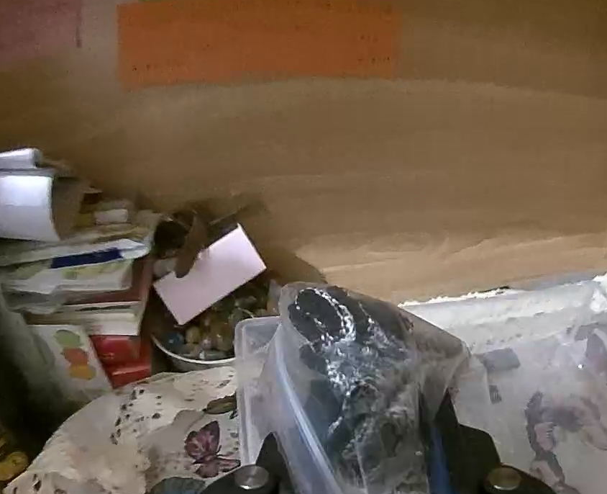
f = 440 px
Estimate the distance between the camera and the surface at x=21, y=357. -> 0.215 m
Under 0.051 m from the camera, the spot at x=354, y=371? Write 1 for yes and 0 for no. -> 0
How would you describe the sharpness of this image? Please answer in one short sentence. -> The image is somewhat soft, with fine details blurred.
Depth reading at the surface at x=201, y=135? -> 0.319 m
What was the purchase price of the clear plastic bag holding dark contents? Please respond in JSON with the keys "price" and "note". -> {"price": null, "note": "The price cannot be determined from the photo."}
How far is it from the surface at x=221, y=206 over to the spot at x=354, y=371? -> 0.272 m
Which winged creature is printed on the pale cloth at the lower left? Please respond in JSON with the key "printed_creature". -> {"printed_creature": "butterfly"}
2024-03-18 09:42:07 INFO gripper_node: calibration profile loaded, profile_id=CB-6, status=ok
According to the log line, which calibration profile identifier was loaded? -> Profile CB-6
